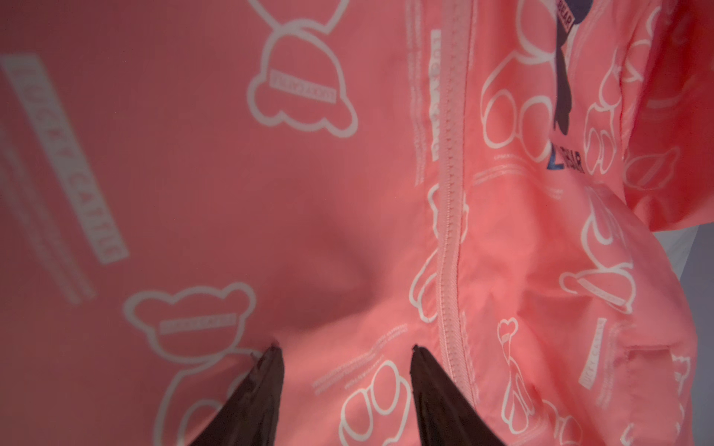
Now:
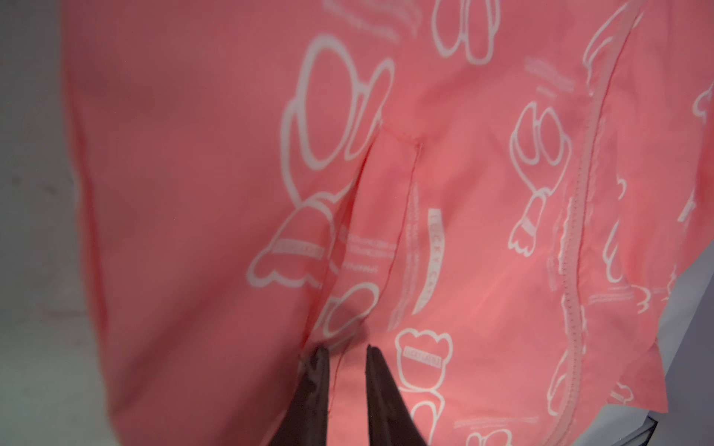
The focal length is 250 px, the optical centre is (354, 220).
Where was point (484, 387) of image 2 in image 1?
out of view
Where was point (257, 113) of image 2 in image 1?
out of view
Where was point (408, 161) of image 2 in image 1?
out of view
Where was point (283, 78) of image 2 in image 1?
out of view
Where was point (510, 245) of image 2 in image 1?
out of view
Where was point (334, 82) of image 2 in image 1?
out of view
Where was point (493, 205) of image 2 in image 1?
out of view
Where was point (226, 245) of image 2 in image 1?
out of view
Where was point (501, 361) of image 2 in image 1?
out of view
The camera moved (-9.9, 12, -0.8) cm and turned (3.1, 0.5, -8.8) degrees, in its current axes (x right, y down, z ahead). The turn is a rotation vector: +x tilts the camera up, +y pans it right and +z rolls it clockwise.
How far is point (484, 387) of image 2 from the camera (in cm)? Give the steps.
In image 1: out of view, so can't triangulate
Estimated depth ≈ 13.0 cm
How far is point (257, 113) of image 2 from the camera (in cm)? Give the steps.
In image 1: out of view, so can't triangulate
Estimated depth ≈ 6.5 cm
